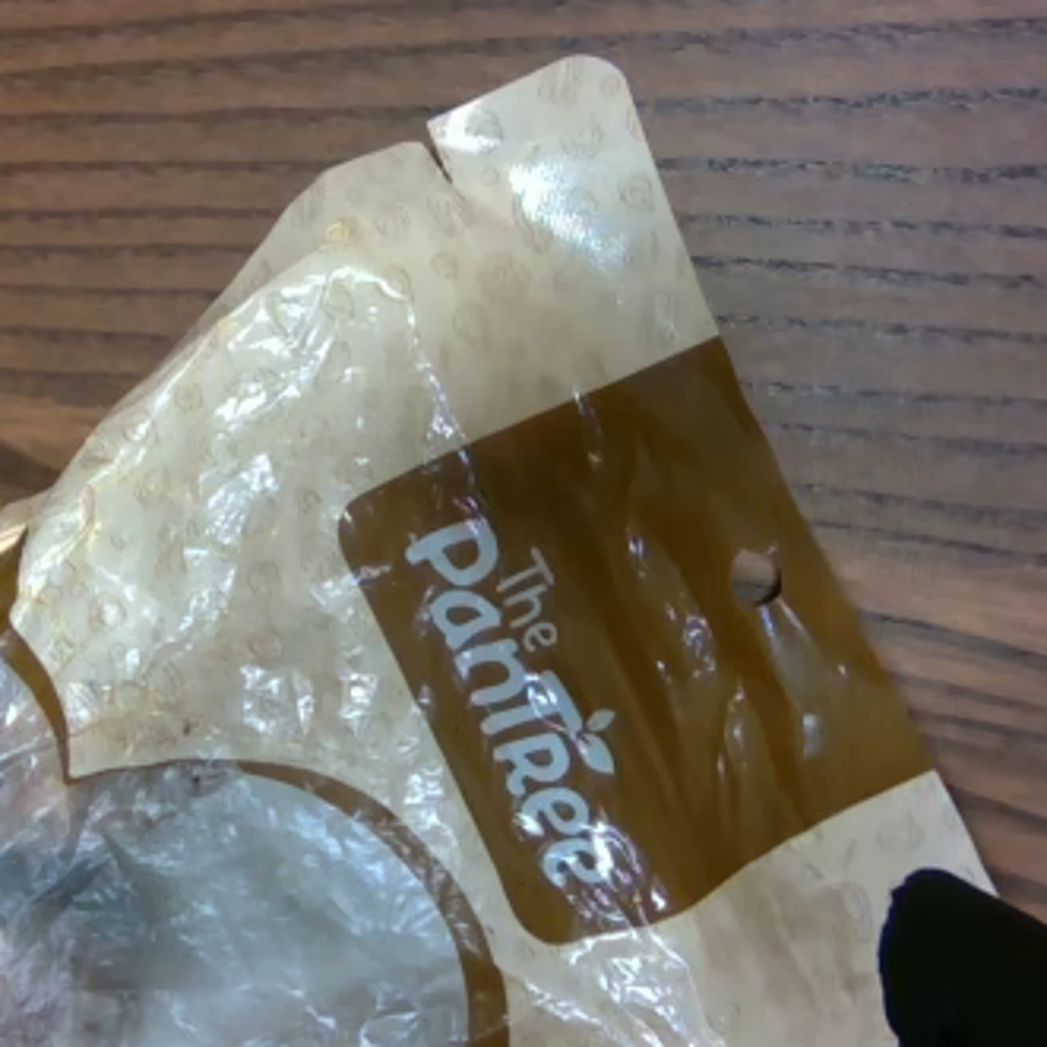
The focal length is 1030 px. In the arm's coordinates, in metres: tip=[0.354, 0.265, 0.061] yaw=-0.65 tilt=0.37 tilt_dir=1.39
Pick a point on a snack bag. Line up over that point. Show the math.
Snack bag: at (355, 773)
Going straight down, the gripper lands at: (459, 746)
Offset right in the picture ~ -0.016 m
Offset up in the picture ~ -0.004 m
Picture right, in the arm's axes = (cos(yaw), sin(yaw)) = (cos(-0.65), sin(-0.65)) = (0.796, -0.605)
Picture up, in the arm's axes = (-sin(yaw), cos(yaw)) = (0.605, 0.796)
Move = offset right * picture right + offset up * picture up = -0.016 * (0.796, -0.605) + (-0.004) * (0.605, 0.796) = (-0.015, 0.006) m
New position = tip + move = (0.354, 0.265) + (-0.015, 0.006) = (0.339, 0.271) m
Distance to move = sqrt((-0.015)**2 + 0.006**2) = 0.016 m
Lined up already (within 0.02 m)? 0.016 < 0.02, so yes
